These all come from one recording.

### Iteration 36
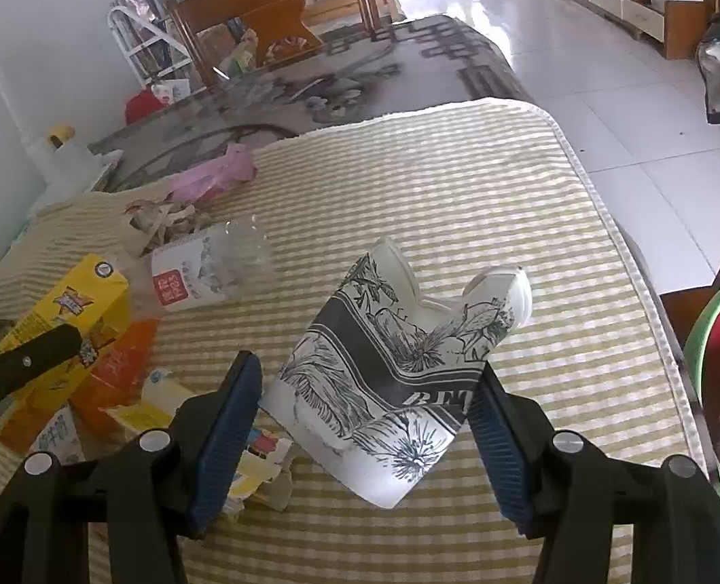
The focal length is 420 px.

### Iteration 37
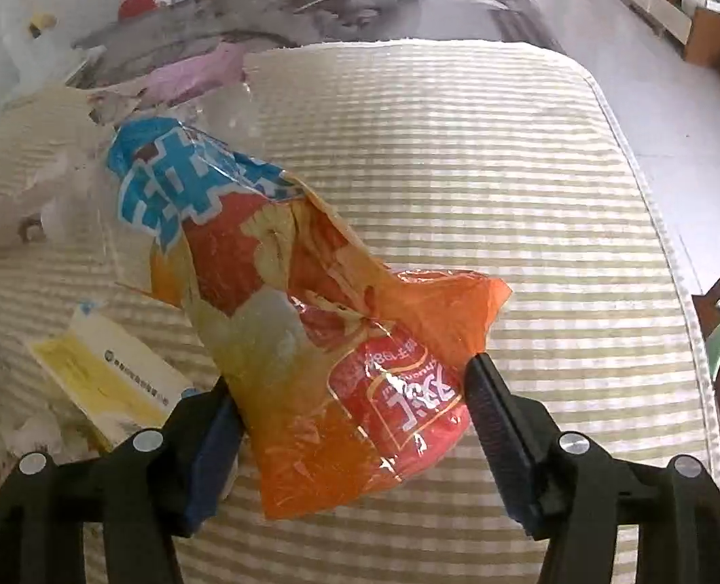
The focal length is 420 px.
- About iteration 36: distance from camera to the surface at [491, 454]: 9.1 cm
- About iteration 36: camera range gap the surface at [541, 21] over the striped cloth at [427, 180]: 193.2 cm
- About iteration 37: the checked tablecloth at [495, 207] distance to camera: 22.9 cm
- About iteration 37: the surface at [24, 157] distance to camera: 35.3 cm
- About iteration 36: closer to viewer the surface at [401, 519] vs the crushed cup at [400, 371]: The crushed cup at [400, 371]
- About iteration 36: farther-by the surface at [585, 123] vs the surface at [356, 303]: 138.7 cm
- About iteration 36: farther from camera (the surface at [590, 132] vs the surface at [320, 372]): The surface at [590, 132]
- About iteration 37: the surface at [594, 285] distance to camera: 19.4 cm
